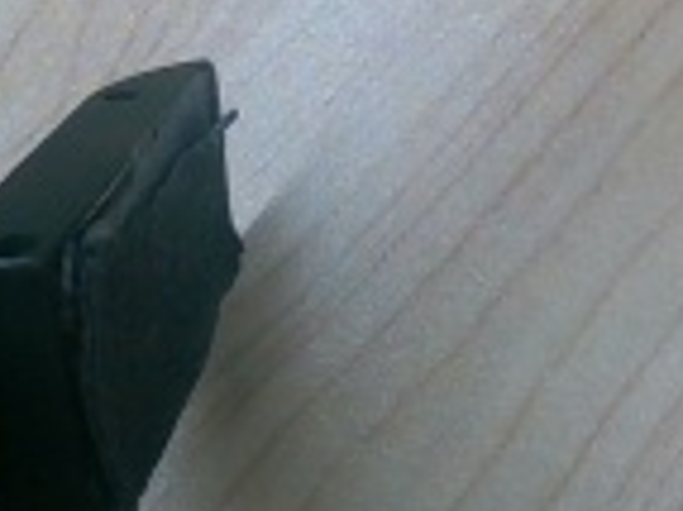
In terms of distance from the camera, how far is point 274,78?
0.11 meters

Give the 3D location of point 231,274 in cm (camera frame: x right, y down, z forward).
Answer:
(-1.0, 0.2, 10.4)

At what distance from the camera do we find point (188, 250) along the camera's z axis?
0.280ft

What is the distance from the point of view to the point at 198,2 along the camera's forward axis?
0.12 metres

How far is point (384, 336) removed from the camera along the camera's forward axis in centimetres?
10.3

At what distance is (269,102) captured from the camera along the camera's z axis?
0.11 metres

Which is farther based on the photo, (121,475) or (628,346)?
(628,346)

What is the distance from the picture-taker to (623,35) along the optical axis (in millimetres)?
110

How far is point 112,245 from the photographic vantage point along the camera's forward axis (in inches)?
2.76

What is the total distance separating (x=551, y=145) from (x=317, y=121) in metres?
0.03

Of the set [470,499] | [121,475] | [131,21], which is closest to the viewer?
[121,475]

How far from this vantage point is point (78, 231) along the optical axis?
0.07m

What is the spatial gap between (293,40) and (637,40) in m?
0.04

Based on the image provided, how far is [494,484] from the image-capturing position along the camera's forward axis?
9.6 cm

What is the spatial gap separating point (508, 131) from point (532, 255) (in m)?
0.01

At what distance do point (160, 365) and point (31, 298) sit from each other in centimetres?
1.6

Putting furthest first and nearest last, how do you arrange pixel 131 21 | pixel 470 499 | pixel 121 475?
1. pixel 131 21
2. pixel 470 499
3. pixel 121 475

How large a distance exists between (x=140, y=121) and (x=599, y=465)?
0.05 metres

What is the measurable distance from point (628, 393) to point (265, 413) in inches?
1.35

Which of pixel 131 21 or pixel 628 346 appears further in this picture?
pixel 131 21

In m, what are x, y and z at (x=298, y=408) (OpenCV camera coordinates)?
(-0.004, 0.014, 0.101)

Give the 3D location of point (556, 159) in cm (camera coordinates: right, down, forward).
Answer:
(2.3, -1.0, 10.6)

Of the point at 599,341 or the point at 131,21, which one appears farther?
the point at 131,21
